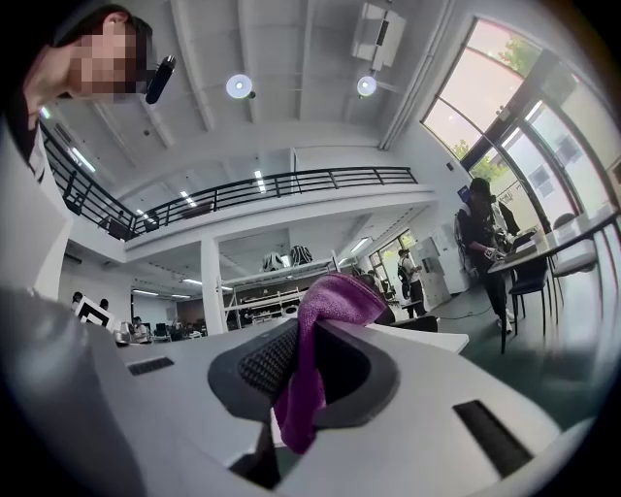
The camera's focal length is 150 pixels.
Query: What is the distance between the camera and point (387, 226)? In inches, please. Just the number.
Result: 182.1
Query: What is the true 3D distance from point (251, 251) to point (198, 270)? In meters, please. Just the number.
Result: 2.028
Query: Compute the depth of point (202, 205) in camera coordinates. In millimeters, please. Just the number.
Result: 2719
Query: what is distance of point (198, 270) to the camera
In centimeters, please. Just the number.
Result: 399.5
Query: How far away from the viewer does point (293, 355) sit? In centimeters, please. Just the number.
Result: 9.1
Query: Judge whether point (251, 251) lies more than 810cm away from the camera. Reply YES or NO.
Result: NO
